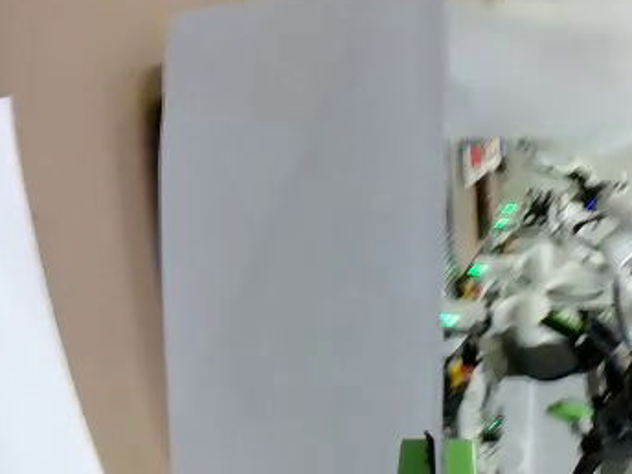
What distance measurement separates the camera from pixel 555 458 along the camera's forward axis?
95.34 inches

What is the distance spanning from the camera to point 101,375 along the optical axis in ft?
1.483

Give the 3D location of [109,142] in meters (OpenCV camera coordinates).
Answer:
(-0.154, -0.071, 0.475)

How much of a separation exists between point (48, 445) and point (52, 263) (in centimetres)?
11.6

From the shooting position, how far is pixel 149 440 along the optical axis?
498 mm

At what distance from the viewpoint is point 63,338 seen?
41.7cm

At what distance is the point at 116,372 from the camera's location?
46.9 cm

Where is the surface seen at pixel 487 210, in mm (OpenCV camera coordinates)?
(752, -124, 2848)

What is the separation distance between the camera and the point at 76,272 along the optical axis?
0.436 metres

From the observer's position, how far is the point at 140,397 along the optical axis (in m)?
0.493

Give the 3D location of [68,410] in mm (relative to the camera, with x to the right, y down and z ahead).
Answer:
(-170, 112, 417)

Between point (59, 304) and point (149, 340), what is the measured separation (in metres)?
0.108

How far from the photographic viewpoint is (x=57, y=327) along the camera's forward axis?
41.5 cm

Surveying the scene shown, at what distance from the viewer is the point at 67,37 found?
1.399 feet

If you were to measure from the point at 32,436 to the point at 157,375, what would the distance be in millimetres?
147
